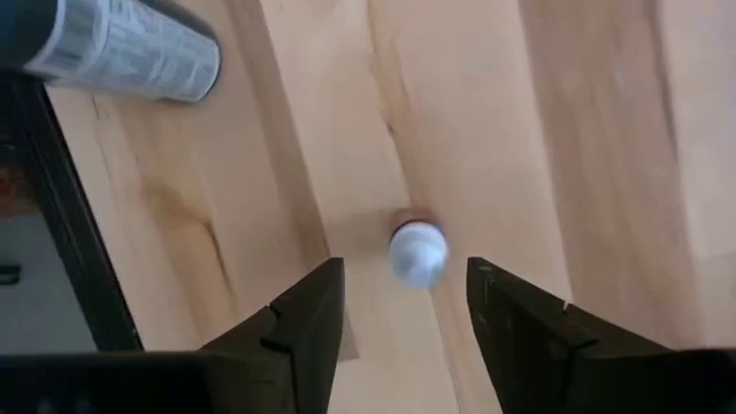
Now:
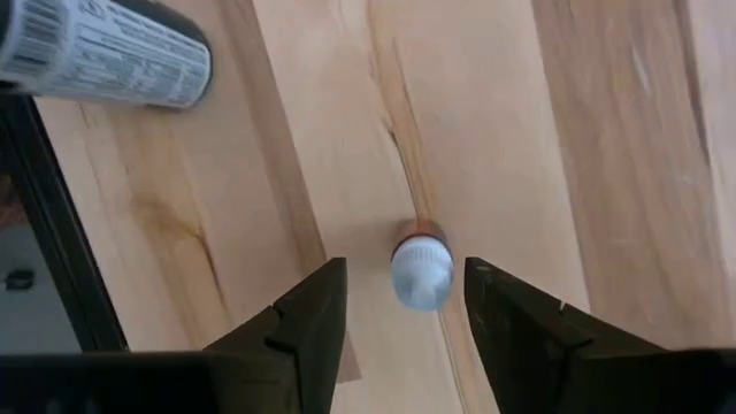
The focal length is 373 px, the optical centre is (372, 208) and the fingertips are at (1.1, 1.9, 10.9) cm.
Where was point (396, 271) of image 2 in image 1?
[394, 253]
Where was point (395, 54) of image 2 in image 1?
[393, 53]
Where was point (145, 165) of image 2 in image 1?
[155, 154]
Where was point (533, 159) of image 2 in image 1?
[519, 153]
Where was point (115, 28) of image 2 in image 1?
[139, 27]
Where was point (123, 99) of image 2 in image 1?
[142, 92]
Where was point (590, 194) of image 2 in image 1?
[571, 186]
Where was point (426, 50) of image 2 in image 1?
[422, 49]
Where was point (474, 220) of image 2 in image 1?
[466, 208]
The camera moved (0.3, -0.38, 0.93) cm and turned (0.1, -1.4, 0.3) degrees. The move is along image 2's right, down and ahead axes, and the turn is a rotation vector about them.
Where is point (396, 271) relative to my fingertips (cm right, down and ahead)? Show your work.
Same point in image 1: (394, 253)
Lens distortion: small
Without the rotation = (394, 253) rotated by (-0.1, 1.4, -0.3) degrees = (403, 254)
Parallax in y = 254 − 271 = -17 px
Pixels from centre = 254 − 208 = 46 px
Depth = (focal length × move down − pixels from centre × move ahead) / parallax = (373 × (-0.38) − 46 × 0.93) / (-17) = (-141.74 − 42.78) / (-17) = -184.52 / (-17) = 10.9 cm
Right of the camera = (x − centre x) × depth / focal length = (396 − 372) × 10.9 / 373 = 0.7 cm
Down from the camera = (y − centre y) × depth / focal length = (271 − 208) × 10.9 / 373 = 1.8 cm
From the fingertips = (right, down, depth) − fingertips = (0.7, 1.8, 10.9) − (1.1, 1.9, 10.9) = (-0.4, -0.1, 0.0) cm
Between the fingers? yes
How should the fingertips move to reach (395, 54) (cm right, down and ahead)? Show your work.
Same point in image 1: (393, 53)
Lens distortion: small
Without the rotation = (393, 53) rotated by (-0.1, 1.4, -0.3) degrees = (401, 53)
Parallax in x = 401 − 395 = 6 px, too small to triangulate
Depth by eye ≈ 12.2 cm
Right of the camera = (x − centre x) × depth / focal length = (395 − 372) × 12.2 / 373 = 0.8 cm
Down from the camera = (y − centre y) × depth / focal length = (54 − 208) × 12.2 / 373 = -5.0 cm
From the fingertips = (right, down, depth) − fingertips = (0.8, -5.0, 12.2) − (1.1, 1.9, 10.9) = (-0.3, -6.9, 1.3) cm
Between the fingers? no
